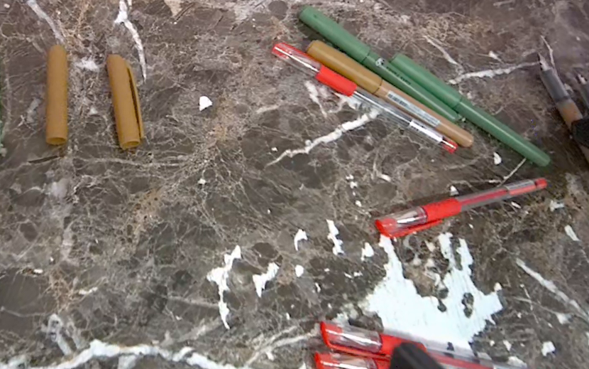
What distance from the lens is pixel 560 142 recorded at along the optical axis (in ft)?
1.495

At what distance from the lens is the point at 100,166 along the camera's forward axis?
0.907ft

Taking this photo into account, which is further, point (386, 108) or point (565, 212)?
point (565, 212)

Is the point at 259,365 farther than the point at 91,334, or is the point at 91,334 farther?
the point at 259,365

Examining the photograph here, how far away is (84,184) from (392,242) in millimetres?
206

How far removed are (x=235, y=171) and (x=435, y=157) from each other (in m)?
0.158

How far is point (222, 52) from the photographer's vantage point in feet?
1.101

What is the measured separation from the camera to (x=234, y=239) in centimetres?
30.6

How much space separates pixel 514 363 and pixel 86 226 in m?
0.283

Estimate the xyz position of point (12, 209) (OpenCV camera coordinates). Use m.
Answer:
(-0.159, 0.016, 0.247)

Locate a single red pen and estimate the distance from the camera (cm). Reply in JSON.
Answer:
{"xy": [455, 205], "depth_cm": 37.8}

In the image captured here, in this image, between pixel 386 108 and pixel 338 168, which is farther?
pixel 386 108

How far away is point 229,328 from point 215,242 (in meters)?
0.045

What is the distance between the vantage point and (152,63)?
1.012ft

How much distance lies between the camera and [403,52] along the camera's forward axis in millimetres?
411

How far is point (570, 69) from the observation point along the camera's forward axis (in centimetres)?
48.9

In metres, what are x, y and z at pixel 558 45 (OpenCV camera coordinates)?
(0.226, -0.122, 0.493)

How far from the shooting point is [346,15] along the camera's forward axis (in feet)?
1.301
